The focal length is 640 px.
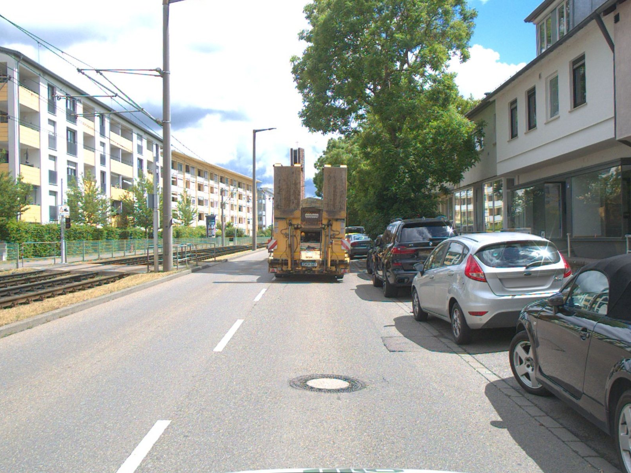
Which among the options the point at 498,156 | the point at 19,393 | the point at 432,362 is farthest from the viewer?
the point at 498,156

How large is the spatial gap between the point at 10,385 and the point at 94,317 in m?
5.06

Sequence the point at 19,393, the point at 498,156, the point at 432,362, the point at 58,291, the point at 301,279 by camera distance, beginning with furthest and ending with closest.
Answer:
the point at 498,156 → the point at 301,279 → the point at 58,291 → the point at 432,362 → the point at 19,393

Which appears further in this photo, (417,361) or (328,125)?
(328,125)

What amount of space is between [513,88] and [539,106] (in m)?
2.84

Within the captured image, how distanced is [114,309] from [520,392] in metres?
8.59

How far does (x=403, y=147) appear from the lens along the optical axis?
27.1 m

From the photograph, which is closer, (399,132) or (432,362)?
(432,362)

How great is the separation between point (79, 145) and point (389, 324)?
52.1 metres

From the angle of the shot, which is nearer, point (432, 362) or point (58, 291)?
point (432, 362)

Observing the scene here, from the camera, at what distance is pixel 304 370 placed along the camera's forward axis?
7.16 m

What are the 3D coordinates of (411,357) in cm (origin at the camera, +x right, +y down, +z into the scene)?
(120, 145, 796)

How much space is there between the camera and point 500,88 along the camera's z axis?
23610 millimetres

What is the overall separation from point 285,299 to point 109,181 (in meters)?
54.2

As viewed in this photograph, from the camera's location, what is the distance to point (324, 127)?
3093cm

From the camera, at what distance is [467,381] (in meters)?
6.63

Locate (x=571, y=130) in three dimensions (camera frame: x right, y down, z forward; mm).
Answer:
(7575, -2985, 18785)

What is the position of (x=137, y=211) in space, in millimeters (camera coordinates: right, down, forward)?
(-19534, -2559, 70023)

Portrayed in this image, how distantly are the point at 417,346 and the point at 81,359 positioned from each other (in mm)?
4373

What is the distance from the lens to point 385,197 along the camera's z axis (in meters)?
29.2

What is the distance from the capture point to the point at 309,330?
396 inches

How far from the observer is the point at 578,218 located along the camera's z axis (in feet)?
63.9

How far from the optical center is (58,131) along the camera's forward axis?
52627 mm
